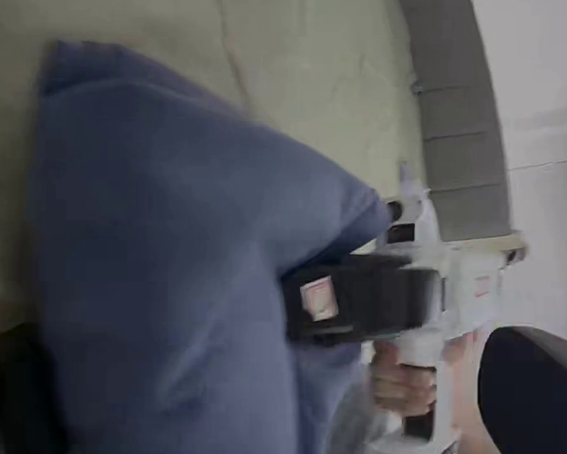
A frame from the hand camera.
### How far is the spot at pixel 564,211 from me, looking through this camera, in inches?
169.5in.

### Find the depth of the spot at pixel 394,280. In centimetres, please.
17.9cm.

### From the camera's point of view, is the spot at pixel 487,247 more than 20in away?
Yes.

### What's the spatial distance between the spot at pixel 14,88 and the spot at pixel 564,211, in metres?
5.976m.

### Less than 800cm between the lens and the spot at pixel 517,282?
Yes.

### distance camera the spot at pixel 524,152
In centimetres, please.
449.0cm.

